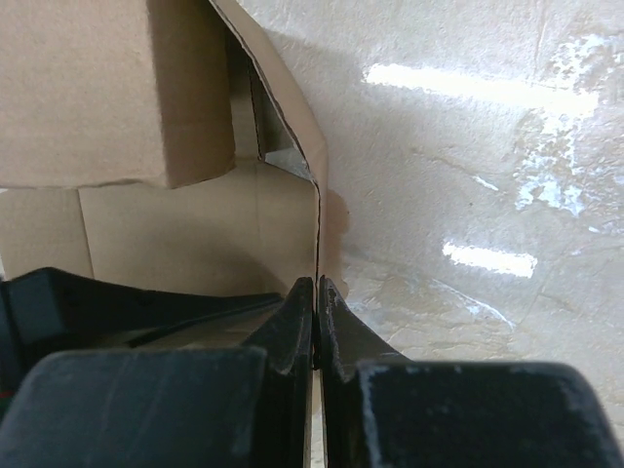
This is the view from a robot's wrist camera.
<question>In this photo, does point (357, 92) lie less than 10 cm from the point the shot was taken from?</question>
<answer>no</answer>
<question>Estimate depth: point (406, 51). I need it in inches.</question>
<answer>~6.7 in</answer>
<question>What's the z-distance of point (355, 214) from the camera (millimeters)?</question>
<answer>~195 mm</answer>
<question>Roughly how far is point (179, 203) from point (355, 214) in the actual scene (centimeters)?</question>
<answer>~9.3 cm</answer>
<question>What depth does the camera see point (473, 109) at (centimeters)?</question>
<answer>~17.1 cm</answer>
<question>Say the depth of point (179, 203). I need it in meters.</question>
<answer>~0.204 m</answer>
